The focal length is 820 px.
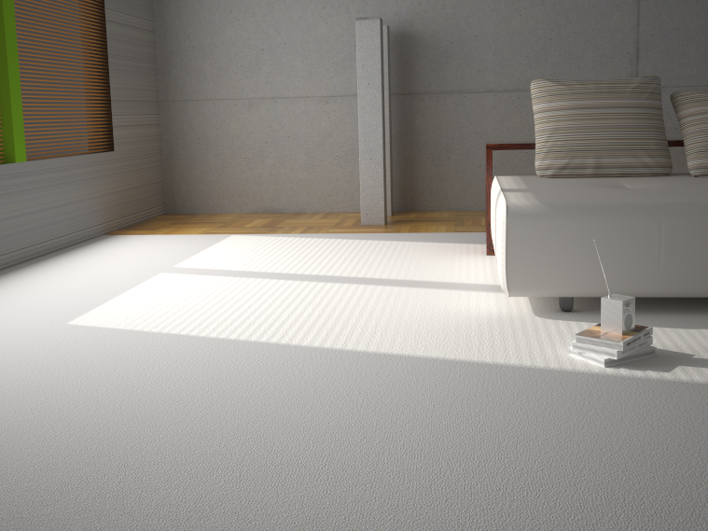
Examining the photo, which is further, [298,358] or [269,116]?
[269,116]

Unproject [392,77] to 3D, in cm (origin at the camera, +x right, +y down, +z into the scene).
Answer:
(35, -173, 753)

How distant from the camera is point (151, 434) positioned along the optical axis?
2500 mm

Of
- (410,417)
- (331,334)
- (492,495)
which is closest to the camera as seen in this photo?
(492,495)

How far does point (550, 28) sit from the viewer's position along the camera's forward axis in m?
7.26

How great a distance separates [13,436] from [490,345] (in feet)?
5.78

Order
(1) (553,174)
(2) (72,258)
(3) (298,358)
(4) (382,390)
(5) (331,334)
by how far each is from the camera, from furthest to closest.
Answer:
(2) (72,258) > (1) (553,174) > (5) (331,334) > (3) (298,358) > (4) (382,390)

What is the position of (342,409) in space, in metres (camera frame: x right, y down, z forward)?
(-0.04, 0.46, 2.66)

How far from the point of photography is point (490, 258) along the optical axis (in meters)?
5.22

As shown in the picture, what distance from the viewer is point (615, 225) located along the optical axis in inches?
142

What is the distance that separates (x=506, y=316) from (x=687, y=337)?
0.78 meters

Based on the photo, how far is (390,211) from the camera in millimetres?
7407

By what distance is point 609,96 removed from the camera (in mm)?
4906

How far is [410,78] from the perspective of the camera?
7.51 meters

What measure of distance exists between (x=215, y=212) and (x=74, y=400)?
529cm

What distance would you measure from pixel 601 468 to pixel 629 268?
1653mm

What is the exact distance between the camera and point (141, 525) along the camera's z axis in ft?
6.41

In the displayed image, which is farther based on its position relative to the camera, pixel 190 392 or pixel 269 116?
pixel 269 116

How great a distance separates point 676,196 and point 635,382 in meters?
1.26

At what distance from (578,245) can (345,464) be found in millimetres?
1842

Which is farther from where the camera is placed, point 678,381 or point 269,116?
point 269,116

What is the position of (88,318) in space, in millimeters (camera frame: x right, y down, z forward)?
(-1259, 250, 3944)

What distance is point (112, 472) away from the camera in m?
2.24
